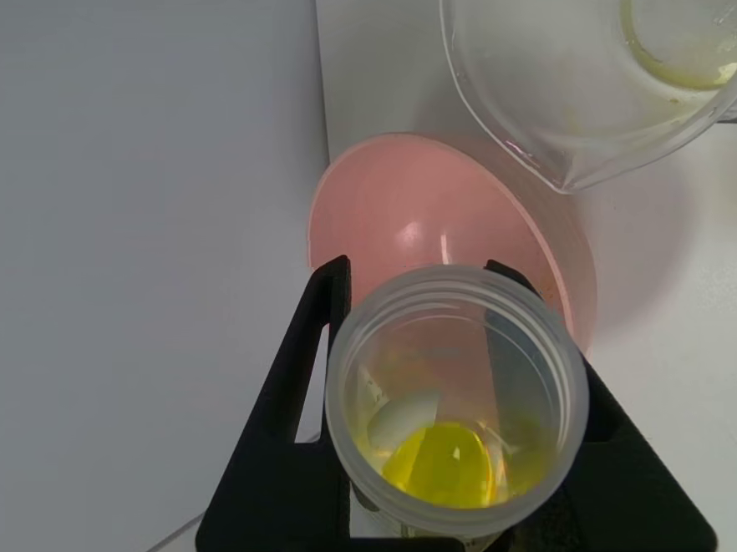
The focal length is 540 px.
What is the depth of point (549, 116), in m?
0.240
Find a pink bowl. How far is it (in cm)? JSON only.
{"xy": [414, 207], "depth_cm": 28.6}
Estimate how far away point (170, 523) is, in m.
0.355
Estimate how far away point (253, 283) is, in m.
0.346
